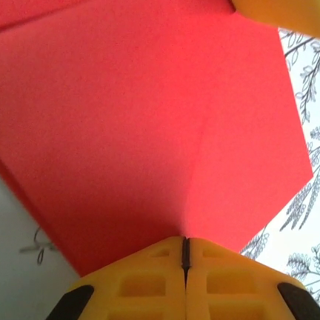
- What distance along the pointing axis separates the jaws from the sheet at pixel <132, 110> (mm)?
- 5 millimetres
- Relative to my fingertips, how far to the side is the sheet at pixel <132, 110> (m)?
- Left 0.014 metres
